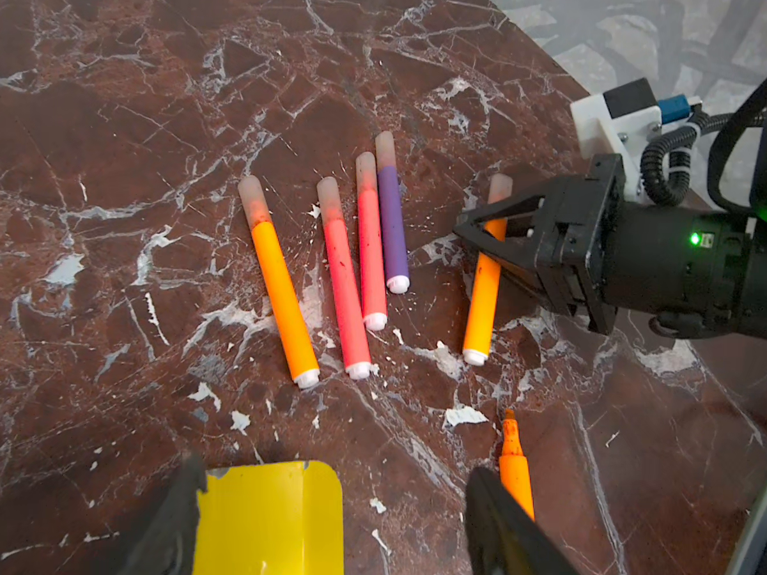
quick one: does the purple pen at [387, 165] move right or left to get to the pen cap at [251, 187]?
left
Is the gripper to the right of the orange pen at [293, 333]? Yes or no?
yes
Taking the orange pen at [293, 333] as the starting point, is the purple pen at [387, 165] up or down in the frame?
up
